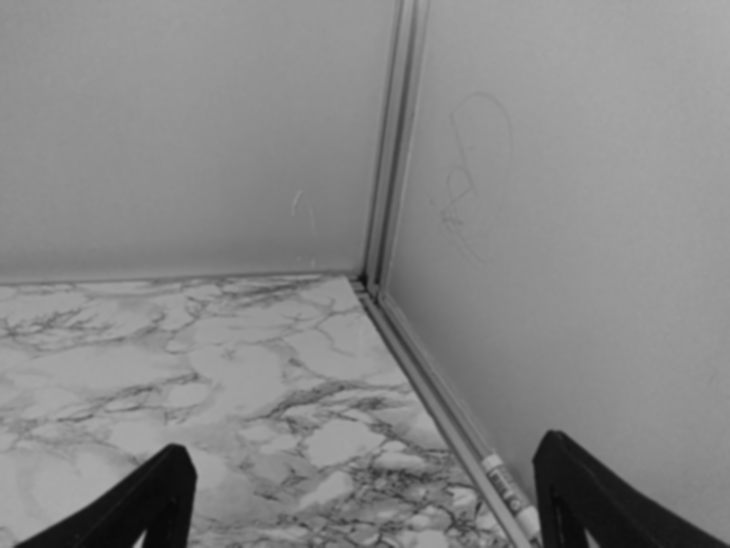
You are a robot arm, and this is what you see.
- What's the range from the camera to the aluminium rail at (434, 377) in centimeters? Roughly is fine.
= 38
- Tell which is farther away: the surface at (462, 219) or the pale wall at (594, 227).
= surface at (462, 219)
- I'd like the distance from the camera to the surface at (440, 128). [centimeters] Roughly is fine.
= 40
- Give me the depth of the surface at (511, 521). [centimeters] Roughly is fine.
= 21
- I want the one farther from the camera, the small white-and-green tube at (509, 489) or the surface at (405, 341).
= surface at (405, 341)
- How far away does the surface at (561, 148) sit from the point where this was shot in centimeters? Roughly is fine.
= 24
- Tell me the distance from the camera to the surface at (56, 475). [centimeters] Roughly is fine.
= 18
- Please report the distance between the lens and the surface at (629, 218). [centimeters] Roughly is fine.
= 19
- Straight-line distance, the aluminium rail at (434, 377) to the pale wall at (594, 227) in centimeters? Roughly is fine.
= 22
